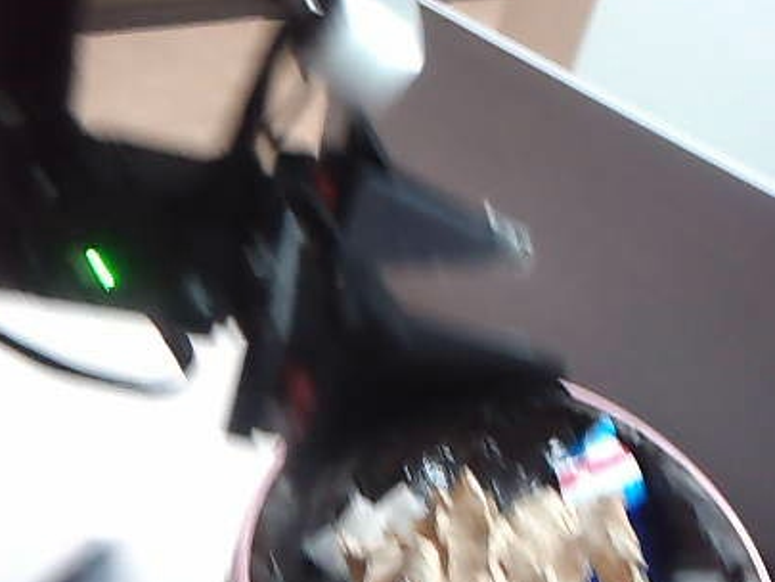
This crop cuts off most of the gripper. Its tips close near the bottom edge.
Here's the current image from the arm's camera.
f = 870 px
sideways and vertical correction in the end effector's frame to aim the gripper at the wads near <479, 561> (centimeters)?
0.5 right / 23.0 down
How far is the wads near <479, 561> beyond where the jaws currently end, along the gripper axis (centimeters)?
17.6
